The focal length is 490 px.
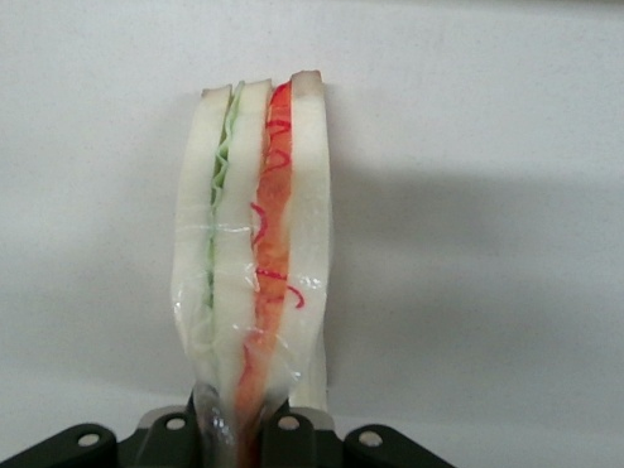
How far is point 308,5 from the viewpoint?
18.7cm

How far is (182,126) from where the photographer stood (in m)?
0.201

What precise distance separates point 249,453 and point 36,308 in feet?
0.521

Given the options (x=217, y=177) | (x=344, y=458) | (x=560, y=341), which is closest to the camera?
(x=344, y=458)

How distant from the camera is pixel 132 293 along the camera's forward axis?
223 mm

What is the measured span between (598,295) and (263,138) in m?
0.163

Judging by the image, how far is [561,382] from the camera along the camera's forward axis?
230 millimetres

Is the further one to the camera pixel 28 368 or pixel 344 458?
pixel 28 368

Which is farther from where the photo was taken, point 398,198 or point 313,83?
point 398,198

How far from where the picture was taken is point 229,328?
12.8 cm

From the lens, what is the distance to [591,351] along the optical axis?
0.225m

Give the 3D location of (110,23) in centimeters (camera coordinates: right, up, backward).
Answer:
(-8.1, 8.5, -19.0)

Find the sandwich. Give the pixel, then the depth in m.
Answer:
(255, 235), 0.136 m

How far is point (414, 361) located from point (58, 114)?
192 mm

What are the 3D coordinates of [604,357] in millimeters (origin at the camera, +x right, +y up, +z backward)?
(130, -55, -226)

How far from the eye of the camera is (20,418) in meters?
0.245

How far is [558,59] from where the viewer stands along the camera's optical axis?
191mm

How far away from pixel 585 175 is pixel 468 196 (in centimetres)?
4.7
